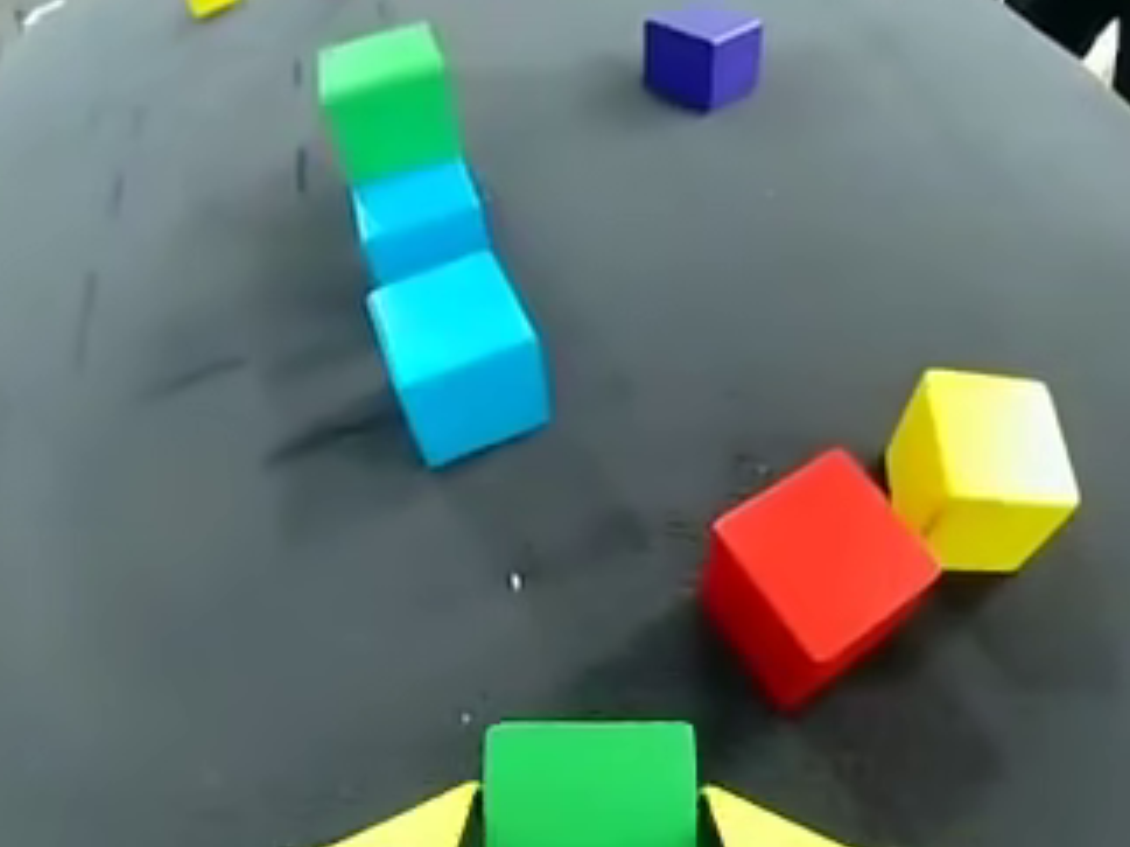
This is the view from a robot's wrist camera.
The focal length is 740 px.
required jaw opening for the blue cube near (460, 341):
30 millimeters.
camera depth of the green cube near (592, 799):
97 millimeters.
the blue cube near (460, 341) camera range:
142 millimeters.
direct distance the green cube near (592, 799)–the blue cube near (460, 341):
91 millimeters.
which farther the red cube near (816, 568) vs the purple cube near (701, 54):
The purple cube.
